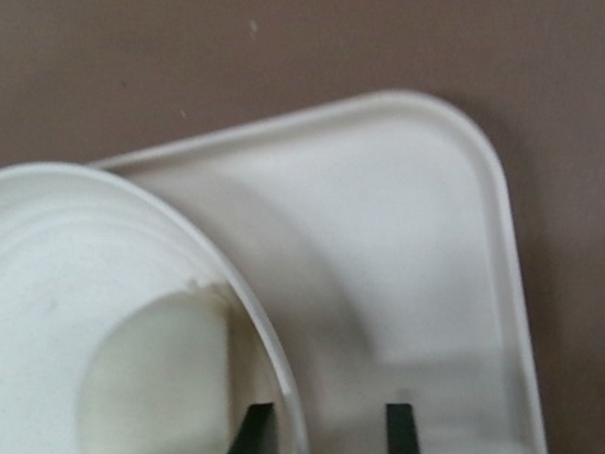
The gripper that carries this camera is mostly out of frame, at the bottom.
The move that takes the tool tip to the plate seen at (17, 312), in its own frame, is 11.8 centimetres to the left, 2.0 centimetres up and 5.4 centimetres forward.
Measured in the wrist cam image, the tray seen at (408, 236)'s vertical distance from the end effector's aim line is 5.3 centimetres up.
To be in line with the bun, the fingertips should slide 5.8 centimetres to the left.
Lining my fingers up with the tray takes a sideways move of 2.4 centimetres to the right.
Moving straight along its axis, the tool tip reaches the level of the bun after 3.1 centimetres.
